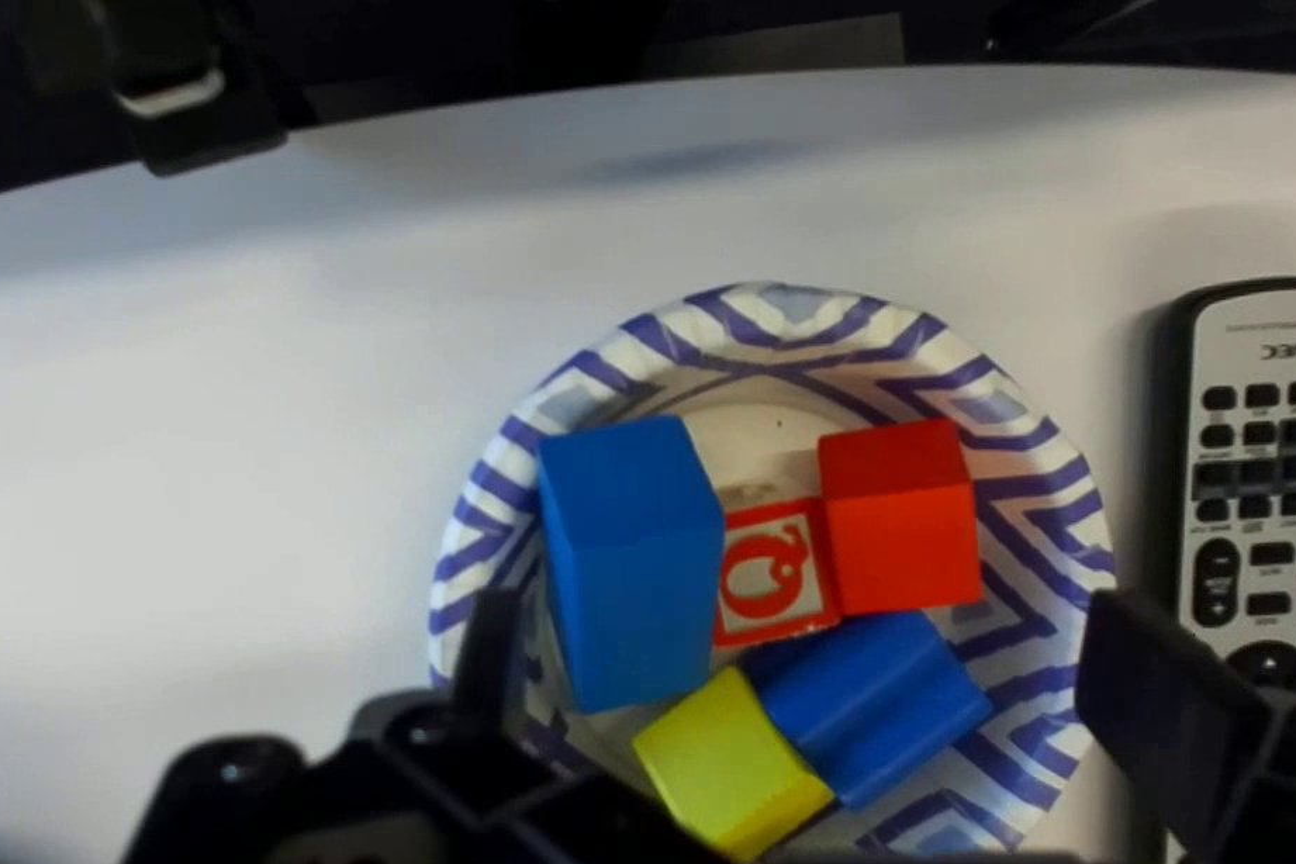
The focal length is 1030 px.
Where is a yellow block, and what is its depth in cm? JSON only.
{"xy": [729, 761], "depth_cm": 23.8}
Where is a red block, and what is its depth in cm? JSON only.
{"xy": [899, 526], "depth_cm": 23.3}
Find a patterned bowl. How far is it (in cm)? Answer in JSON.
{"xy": [799, 313], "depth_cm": 22.5}
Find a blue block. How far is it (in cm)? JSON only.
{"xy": [631, 577], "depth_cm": 21.3}
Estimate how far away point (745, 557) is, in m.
0.240
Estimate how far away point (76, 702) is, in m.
0.249
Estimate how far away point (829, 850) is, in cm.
26.1
